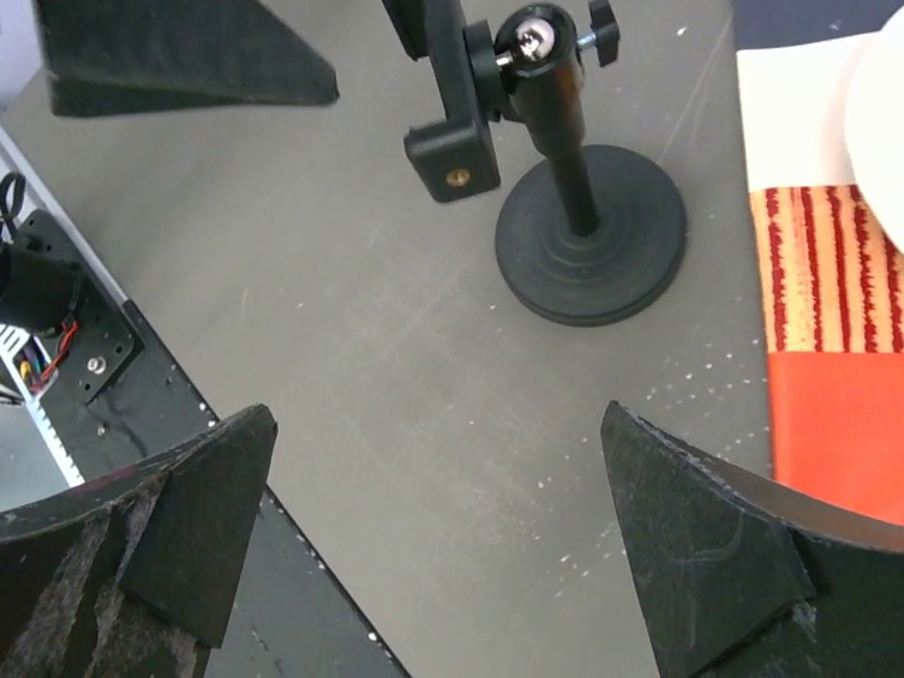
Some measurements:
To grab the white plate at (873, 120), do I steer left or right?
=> From what I can see, right.
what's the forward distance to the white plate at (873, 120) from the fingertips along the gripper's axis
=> That'd be 172 mm.
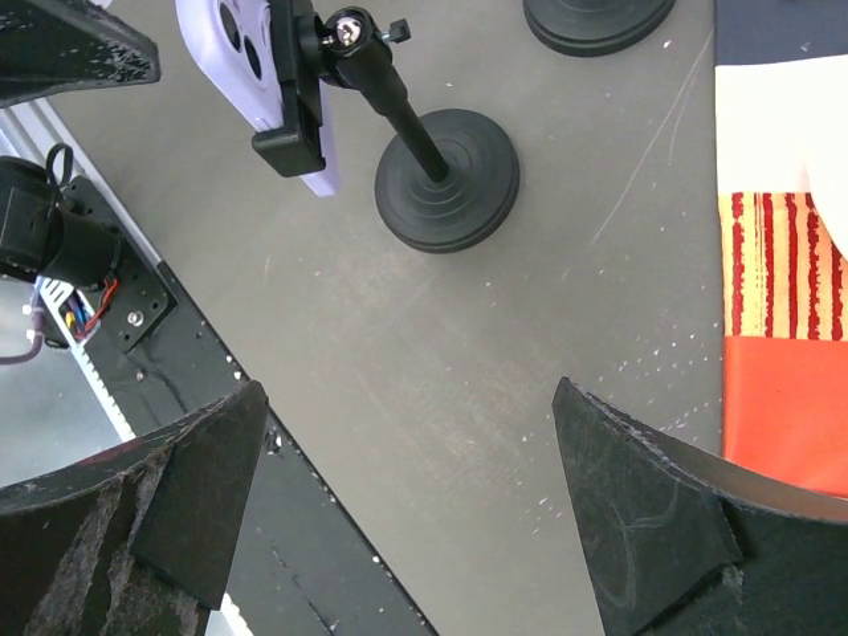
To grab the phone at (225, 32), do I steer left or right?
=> From what I can see, left.
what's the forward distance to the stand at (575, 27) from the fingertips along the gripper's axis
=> That'd be 322 mm.
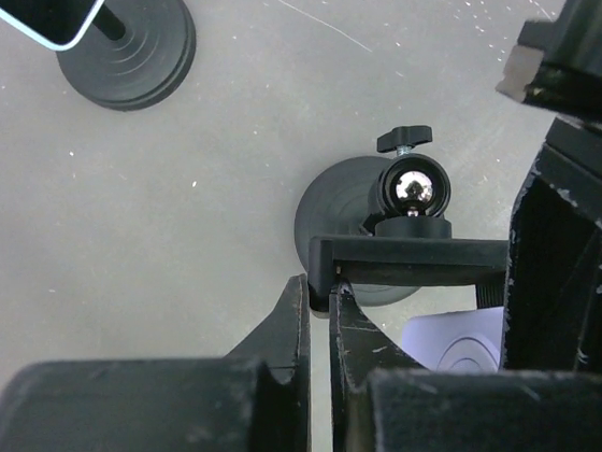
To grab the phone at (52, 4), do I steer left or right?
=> From what I can see, left.
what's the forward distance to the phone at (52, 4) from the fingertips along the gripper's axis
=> That'd be 136 mm.
